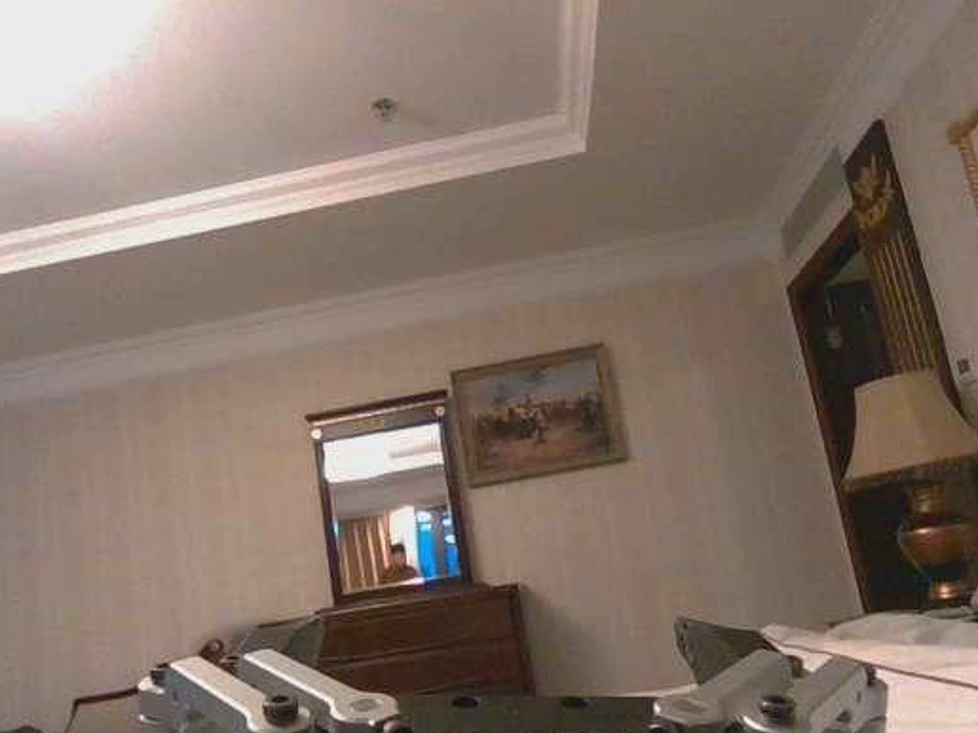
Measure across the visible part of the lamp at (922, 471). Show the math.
Real size ≈ 54.1 cm
Edges: (858, 387), (975, 542)
Apparent size = √((975 − 858)² + (542 − 387)²) = 194 px
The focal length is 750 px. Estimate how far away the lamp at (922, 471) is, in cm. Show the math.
Distance = focal length × real size / apparent size = 750 × 54.1 / 194 = 209.1 cm
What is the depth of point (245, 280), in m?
3.35
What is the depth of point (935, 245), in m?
2.28
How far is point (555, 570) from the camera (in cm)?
342.6
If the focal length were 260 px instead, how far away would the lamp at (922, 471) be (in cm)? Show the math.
Distance = focal length × real size / apparent size = 260 × 54.1 / 194 = 72.5 cm
